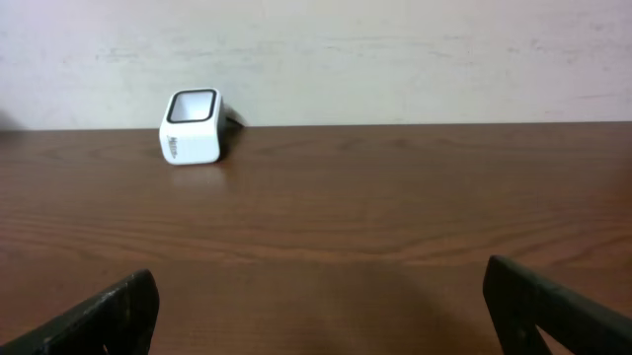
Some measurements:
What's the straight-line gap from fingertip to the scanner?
The fingertips are 0.426 meters from the scanner.
